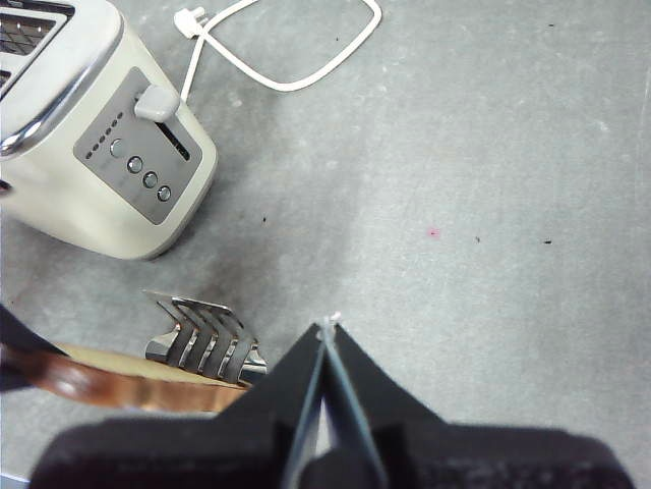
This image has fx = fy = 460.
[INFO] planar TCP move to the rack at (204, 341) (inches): 4.3 left; 5.9 down
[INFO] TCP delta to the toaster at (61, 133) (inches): 7.0 left; 1.2 up; 7.5 forward
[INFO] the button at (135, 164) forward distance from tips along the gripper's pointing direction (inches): 9.6
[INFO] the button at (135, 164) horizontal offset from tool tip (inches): 6.1 left
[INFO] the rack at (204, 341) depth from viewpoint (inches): 15.5
